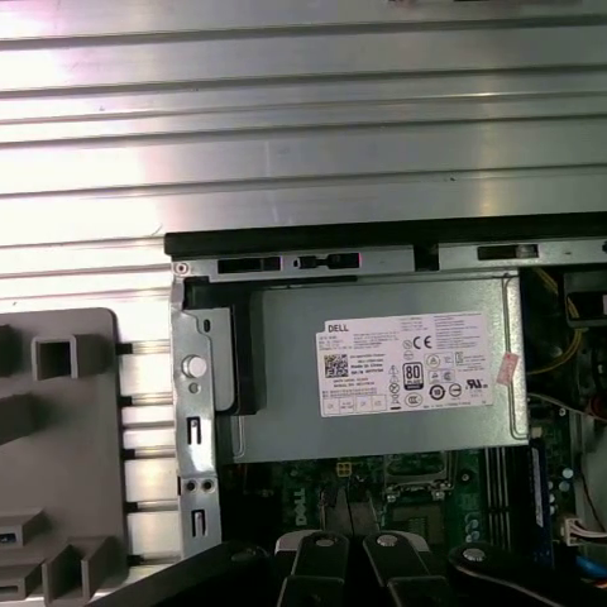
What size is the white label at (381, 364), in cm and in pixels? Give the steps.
Real size ≈ 7.7 cm
Endpoints: (317, 369), (488, 358)
Apparent size = √((488 - 317)² + (369 - 358)²) = 171 px
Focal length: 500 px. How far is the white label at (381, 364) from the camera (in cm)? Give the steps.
Distance from the camera = focal length × real size / apparent size = 500 × 7.7 / 171 = 22.5 cm
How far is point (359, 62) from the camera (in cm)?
39.0
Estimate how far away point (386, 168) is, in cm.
38.7
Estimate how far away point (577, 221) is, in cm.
21.6
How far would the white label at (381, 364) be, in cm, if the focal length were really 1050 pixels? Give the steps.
Distance from the camera = focal length × real size / apparent size = 1050 × 7.7 / 171 = 47.3 cm
